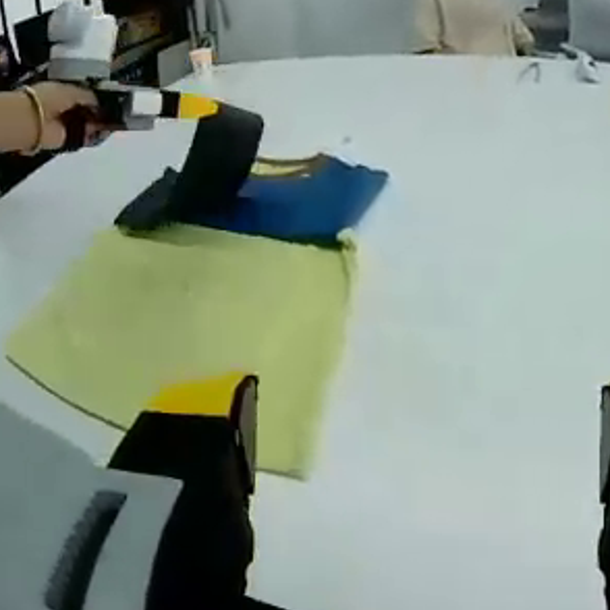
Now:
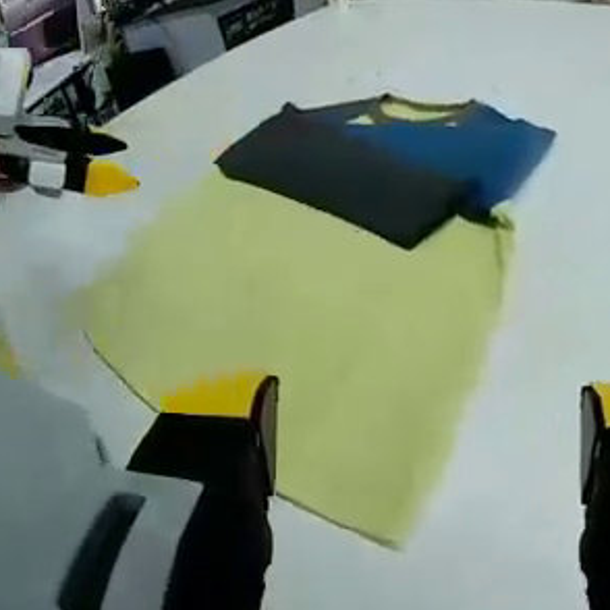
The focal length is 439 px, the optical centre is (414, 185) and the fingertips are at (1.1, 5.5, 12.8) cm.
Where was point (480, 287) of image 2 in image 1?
[332, 292]
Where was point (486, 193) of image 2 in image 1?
[333, 224]
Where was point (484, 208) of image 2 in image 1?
[332, 235]
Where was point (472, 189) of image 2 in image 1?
[321, 222]
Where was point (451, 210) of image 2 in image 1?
[306, 239]
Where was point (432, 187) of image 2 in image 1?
[291, 222]
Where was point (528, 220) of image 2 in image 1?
[367, 243]
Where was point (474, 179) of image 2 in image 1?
[322, 215]
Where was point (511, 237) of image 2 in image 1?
[354, 256]
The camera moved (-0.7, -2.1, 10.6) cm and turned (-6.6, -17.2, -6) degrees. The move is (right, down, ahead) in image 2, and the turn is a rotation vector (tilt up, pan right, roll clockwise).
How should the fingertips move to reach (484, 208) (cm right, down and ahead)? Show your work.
Same point in image 1: (332, 235)
Lens distortion: small
With the camera's turn undone = (332, 235) rotated by (6.6, 17.2, 6) degrees = (463, 182)
Disparity in y = 182 - 208 = -26 px
Pixels from centre = 182 - 185 = -3 px
Depth = (focal length * move down - pixels from centre * move ahead) / disparity = (439 * (-2.1) - (-3) * 10.6) / (-26) = (-921.9 - (-31.8)) / (-26) = -890.1 / (-26) = 34.2 cm
Right of the camera = (x - centre x) * depth / focal length = (484 - 414) * 34.2 / 439 = 5.5 cm
Down from the camera = (y - centre y) * depth / focal length = (208 - 185) * 34.2 / 439 = 1.8 cm
Offset = (right, down, depth) - fingertips = (5.5, 1.8, 34.2) - (1.1, 5.5, 12.8) = (4.4, -3.7, 21.4) cm
If I closed now, would that point be between the fingertips? no
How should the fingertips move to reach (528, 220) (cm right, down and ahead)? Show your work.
Same point in image 1: (367, 243)
Lens distortion: too large to triangulate
Depth by eye ~ 34.8 cm
Right of the camera ~ 9.2 cm
Down from the camera ~ 2.9 cm
Offset = (right, down, depth) - fingertips = (9.2, 2.9, 34.8) - (1.1, 5.5, 12.8) = (8.1, -2.6, 22.0) cm
If I closed now, would that point be between the fingertips? no
